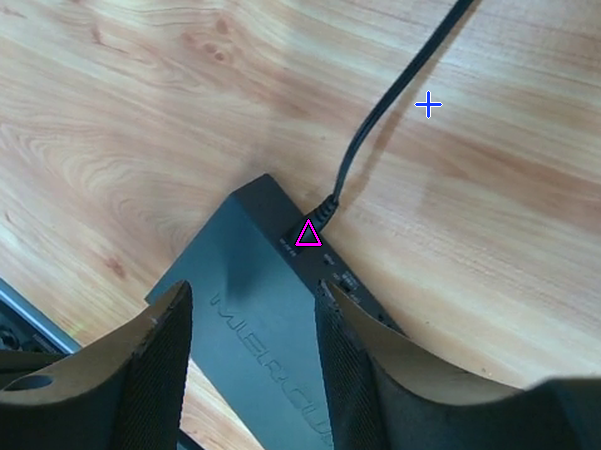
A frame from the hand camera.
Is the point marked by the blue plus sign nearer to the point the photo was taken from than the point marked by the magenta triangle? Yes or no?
Yes.
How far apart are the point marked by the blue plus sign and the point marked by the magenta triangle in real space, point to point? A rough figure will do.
59 millimeters.
